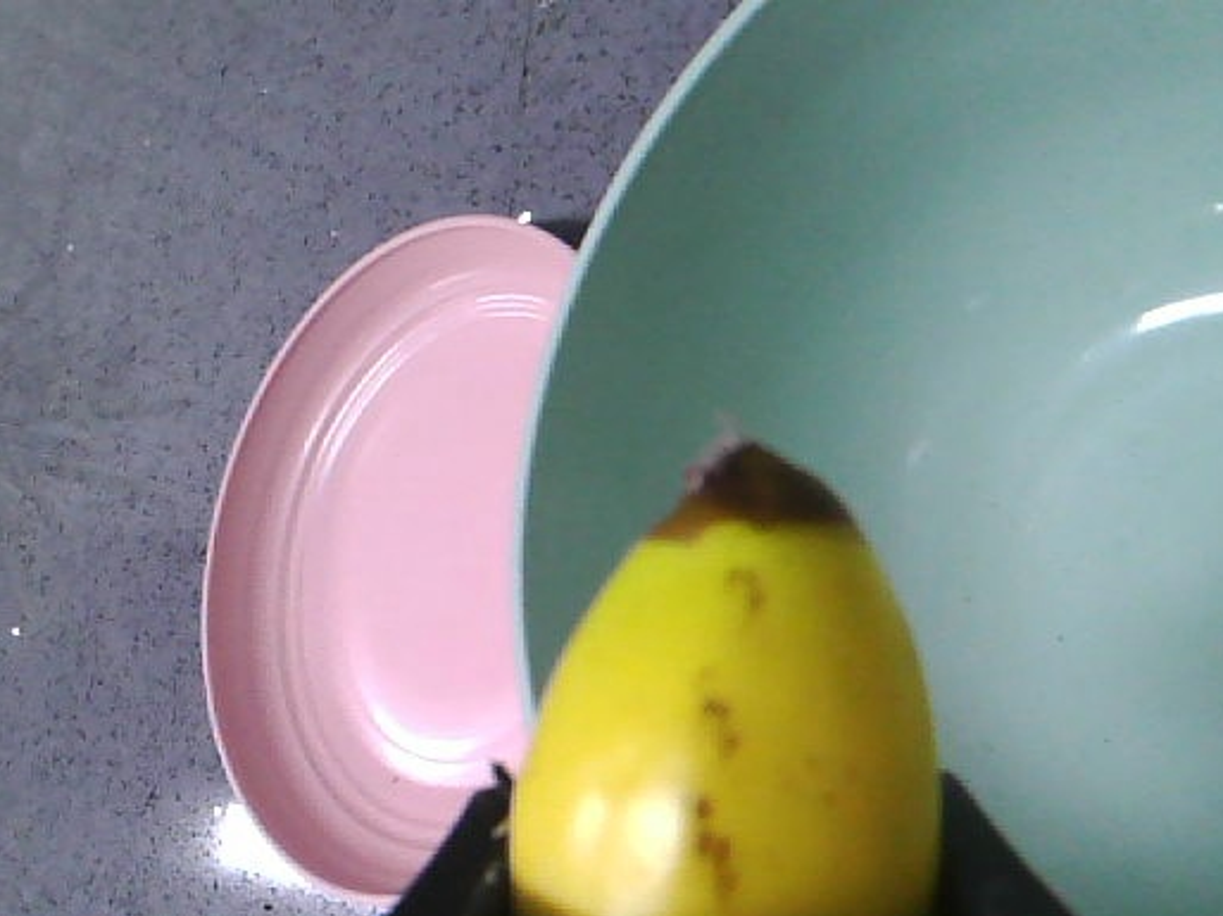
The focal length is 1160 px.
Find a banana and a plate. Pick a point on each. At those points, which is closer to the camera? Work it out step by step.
Banana: at (726, 822), depth ≈ 8.5 cm
Plate: at (367, 695), depth ≈ 37.6 cm
Depths: 8.5 < 37.6
Answer: banana
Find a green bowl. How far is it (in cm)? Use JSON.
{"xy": [1064, 274], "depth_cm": 23.6}
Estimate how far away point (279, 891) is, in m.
0.388
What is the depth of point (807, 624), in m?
0.092
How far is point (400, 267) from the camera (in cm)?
37.3
